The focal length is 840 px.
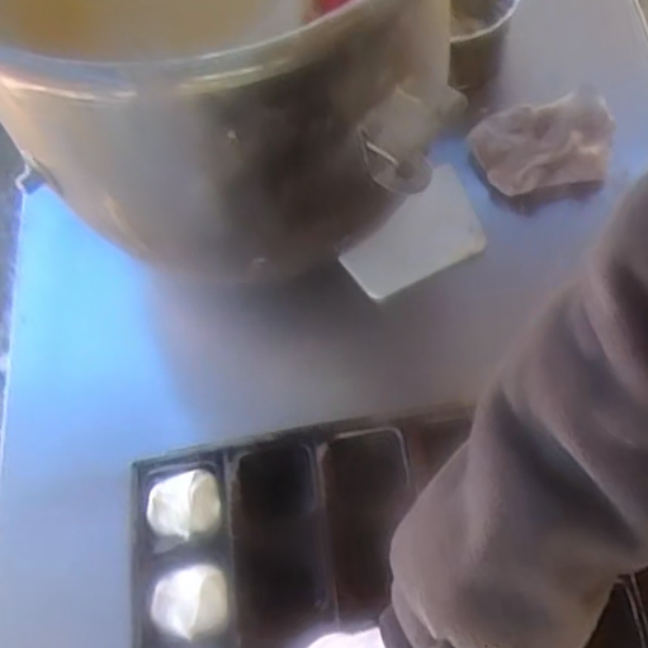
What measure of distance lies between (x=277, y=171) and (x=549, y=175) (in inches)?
11.64

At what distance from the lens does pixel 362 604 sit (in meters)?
0.541

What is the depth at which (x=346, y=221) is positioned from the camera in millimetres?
572

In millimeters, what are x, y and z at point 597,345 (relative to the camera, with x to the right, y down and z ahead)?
(119, 9, 353)

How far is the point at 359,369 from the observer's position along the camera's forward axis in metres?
0.729

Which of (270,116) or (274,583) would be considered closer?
(270,116)

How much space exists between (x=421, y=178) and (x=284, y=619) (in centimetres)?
29.6

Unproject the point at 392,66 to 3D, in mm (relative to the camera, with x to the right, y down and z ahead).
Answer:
(41, -148, 487)

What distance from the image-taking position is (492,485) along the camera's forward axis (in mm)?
377

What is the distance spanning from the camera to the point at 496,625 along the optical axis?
35.8 centimetres

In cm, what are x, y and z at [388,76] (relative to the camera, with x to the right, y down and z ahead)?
(3.9, -14.3, 49.3)

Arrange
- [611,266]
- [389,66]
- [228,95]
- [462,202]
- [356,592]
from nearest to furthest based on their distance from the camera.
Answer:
1. [611,266]
2. [228,95]
3. [389,66]
4. [356,592]
5. [462,202]

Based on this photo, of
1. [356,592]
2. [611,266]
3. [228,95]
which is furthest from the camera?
[356,592]

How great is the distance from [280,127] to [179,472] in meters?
0.258

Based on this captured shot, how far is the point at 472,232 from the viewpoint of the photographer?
2.208ft

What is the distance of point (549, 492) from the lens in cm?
37.0

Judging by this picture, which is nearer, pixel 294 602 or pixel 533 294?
pixel 294 602

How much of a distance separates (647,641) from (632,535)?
172mm

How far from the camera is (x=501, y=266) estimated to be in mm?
677

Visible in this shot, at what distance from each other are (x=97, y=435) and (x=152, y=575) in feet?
0.728

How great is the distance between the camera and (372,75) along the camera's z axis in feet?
1.565

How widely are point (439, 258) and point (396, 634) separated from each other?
1.096 feet

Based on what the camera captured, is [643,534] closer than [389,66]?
Yes
